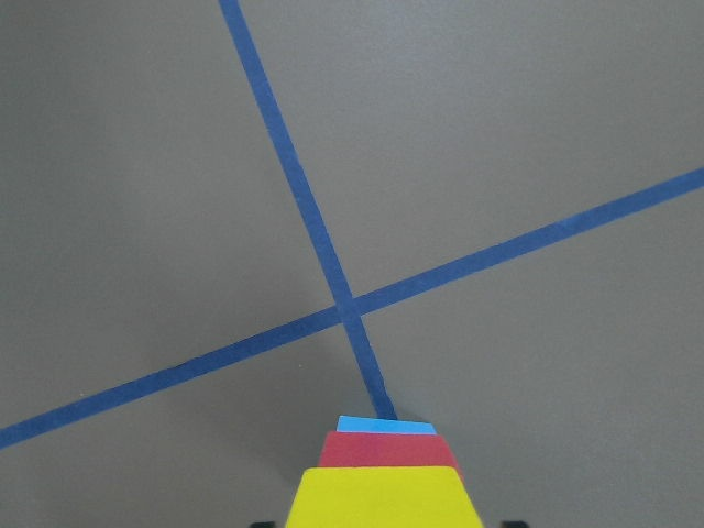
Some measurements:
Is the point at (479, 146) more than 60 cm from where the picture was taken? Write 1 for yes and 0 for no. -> 0
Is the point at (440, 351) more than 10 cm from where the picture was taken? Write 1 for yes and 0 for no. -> 1
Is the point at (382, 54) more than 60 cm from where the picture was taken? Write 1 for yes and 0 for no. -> 0
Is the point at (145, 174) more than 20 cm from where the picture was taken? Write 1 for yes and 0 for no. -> 1
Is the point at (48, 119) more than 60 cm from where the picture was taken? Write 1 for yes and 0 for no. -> 0
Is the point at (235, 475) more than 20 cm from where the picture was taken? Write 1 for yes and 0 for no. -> 1
